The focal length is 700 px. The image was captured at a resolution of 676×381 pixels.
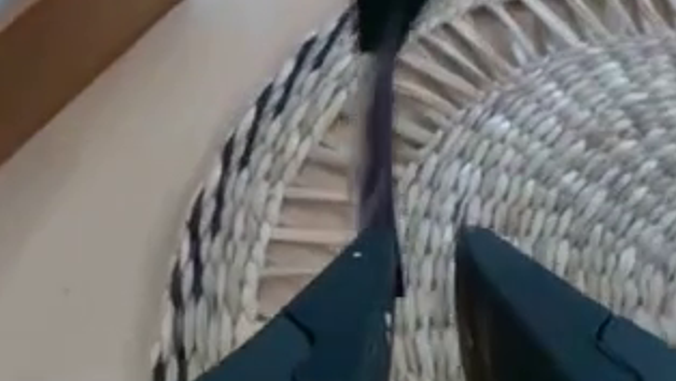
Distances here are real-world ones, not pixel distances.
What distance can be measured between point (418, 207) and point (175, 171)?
8.7cm

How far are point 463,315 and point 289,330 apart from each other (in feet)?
0.128

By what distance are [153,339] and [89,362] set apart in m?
0.020

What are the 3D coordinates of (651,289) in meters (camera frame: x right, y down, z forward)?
(0.101, 0.032, 0.223)

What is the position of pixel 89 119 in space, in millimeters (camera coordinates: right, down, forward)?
(-93, -27, 264)

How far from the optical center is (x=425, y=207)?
0.239 meters

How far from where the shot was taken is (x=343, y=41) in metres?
0.276

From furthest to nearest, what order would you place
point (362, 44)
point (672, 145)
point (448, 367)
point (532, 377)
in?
point (672, 145), point (448, 367), point (362, 44), point (532, 377)

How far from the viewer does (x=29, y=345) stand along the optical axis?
0.218 metres

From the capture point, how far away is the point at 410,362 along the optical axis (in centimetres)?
21.3

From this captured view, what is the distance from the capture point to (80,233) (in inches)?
9.37

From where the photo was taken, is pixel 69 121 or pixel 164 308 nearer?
pixel 164 308

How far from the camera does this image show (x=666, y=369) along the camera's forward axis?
63 mm

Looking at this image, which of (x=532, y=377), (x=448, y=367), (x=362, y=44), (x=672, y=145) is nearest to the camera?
(x=532, y=377)

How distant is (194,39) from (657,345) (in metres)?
0.246

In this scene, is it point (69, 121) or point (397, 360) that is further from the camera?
point (69, 121)

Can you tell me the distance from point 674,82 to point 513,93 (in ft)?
0.209

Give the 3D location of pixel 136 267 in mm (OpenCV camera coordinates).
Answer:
(-65, 25, 232)

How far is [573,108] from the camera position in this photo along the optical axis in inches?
10.08

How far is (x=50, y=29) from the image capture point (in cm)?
24.2

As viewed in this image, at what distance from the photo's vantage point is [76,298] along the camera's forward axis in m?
0.226

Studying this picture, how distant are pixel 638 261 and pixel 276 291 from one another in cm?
11.9

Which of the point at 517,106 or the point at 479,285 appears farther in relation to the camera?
the point at 517,106
